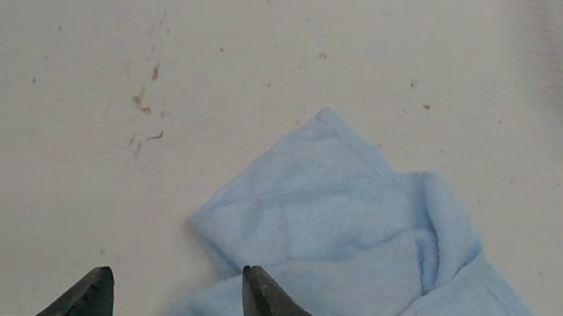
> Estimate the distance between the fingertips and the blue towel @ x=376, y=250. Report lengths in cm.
30.2
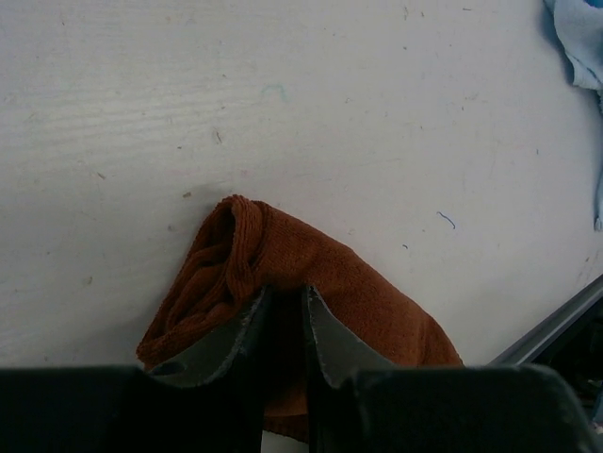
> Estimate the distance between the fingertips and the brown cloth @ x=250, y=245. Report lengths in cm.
2.4
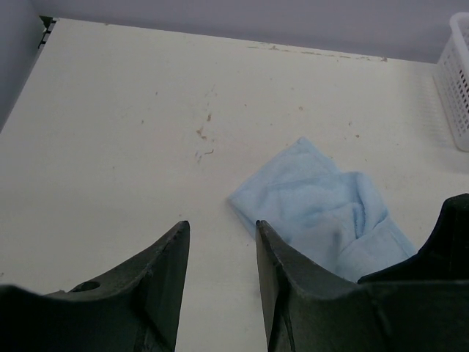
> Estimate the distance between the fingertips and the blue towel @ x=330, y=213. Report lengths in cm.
30.8
